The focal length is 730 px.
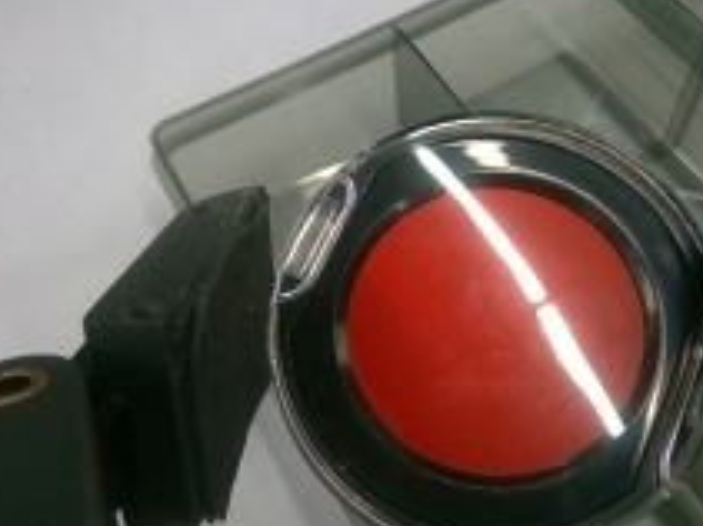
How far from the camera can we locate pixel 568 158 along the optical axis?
88 mm

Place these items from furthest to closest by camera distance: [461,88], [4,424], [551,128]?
[461,88] > [551,128] > [4,424]

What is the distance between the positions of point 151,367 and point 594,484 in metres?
0.049

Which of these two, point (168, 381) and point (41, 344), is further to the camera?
point (41, 344)

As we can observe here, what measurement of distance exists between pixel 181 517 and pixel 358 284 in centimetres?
3.2

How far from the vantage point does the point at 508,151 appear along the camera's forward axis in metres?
0.089

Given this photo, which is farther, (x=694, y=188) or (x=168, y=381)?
(x=694, y=188)

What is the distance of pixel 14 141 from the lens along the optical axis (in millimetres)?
226

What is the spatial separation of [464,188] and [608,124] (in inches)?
5.30

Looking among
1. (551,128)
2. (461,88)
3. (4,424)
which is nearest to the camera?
(4,424)

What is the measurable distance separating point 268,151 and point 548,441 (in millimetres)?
152

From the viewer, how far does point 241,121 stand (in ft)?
0.570

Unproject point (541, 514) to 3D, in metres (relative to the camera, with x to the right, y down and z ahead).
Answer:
(0.021, 0.028, 0.079)

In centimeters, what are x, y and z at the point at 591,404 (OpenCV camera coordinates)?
(2.8, 1.6, 8.0)

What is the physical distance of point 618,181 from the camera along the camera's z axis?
87 mm

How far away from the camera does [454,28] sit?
19.0 centimetres

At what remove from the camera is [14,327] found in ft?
0.641

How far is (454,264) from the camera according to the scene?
0.087 metres

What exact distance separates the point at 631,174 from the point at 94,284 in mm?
152

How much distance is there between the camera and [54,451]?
6.4cm

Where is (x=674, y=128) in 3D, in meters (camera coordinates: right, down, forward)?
(0.090, -0.038, 0.193)

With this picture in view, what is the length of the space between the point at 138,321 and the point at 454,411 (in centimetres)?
3.6

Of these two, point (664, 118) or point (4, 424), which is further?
point (664, 118)
